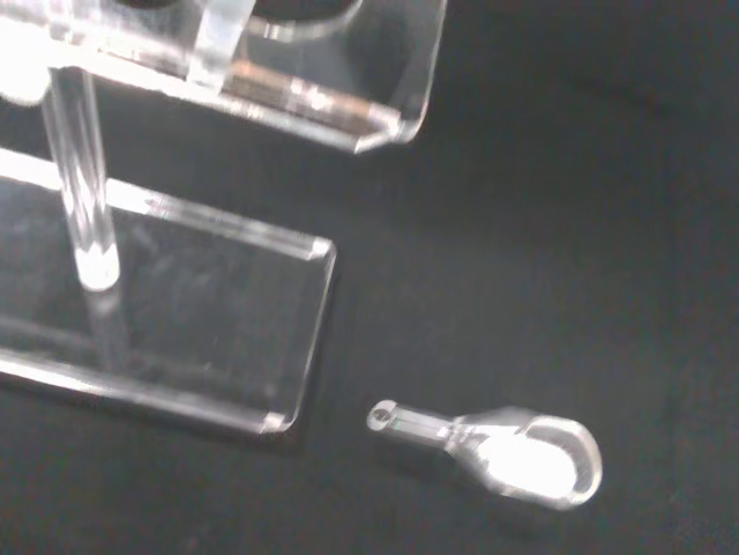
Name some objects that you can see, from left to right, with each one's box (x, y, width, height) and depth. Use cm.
clear acrylic rack: [0, 0, 446, 434]; 31.8 cm
clear glass tube: [43, 68, 77, 223]; 21.7 cm

